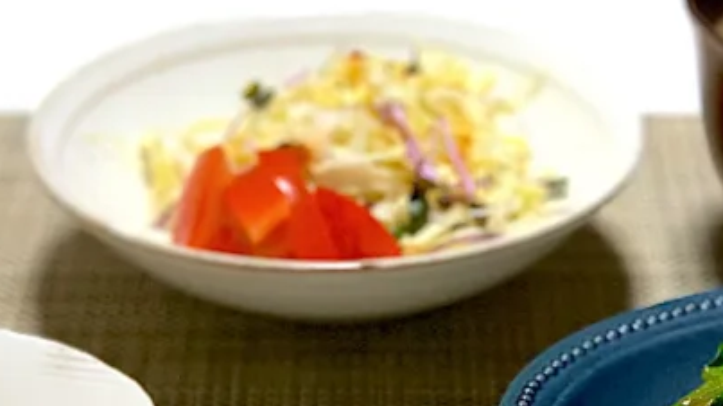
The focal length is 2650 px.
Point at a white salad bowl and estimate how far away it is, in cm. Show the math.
Location: (270, 54)
Edges: (33, 151), (630, 167)
Apparent size = √((630 − 33)² + (167 − 151)²) = 597 px
True size ≈ 17.7 cm
Distance = focal length × true size ÷ apparent size = 2650 × 17.7 ÷ 597 = 78.6 cm
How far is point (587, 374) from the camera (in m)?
0.685
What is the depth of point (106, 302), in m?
0.765
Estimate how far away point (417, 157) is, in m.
0.768
